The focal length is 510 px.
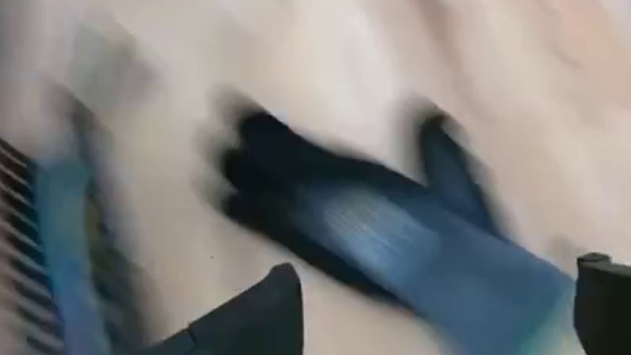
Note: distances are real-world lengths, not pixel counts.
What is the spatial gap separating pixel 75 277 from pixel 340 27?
0.777ft

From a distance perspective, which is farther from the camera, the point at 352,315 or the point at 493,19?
the point at 493,19

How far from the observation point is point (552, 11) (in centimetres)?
36.2

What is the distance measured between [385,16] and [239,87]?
12.0cm

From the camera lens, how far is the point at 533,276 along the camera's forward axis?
0.28 metres

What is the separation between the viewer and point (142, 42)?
383 millimetres

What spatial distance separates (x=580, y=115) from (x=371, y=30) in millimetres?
159

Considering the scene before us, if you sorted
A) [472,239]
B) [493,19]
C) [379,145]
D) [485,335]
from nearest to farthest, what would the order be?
[485,335] < [472,239] < [379,145] < [493,19]

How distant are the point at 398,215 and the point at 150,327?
0.15m

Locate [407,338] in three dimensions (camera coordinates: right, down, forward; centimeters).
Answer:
(5.1, 8.9, 27.2)

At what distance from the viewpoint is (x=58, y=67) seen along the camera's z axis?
38.0 cm

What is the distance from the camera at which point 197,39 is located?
380 mm

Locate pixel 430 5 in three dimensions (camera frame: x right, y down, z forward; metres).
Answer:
(0.087, -0.129, 0.375)

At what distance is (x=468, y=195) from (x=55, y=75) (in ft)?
0.96

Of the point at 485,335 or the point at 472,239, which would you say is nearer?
the point at 485,335

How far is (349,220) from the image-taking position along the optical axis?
11.53 inches

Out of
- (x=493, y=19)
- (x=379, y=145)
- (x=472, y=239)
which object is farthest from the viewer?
(x=493, y=19)

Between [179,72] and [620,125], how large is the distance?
0.996 feet

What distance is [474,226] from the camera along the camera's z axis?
0.962 ft

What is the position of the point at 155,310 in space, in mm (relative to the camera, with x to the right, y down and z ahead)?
(-88, 75, 295)

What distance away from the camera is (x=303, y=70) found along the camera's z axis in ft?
1.18

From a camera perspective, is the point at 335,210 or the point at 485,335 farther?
the point at 335,210

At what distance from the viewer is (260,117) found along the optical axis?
13.25 inches
